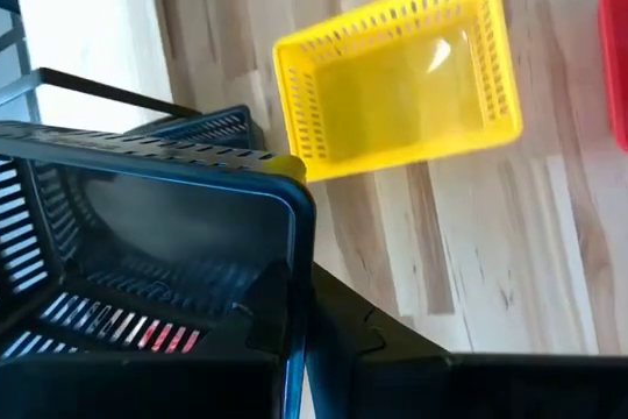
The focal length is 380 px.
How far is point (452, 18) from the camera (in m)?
0.281
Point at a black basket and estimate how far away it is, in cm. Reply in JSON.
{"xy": [88, 239], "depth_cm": 16.7}
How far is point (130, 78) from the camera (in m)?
0.385
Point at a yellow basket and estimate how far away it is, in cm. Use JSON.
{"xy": [395, 73], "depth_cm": 31.0}
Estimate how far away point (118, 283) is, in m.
0.172
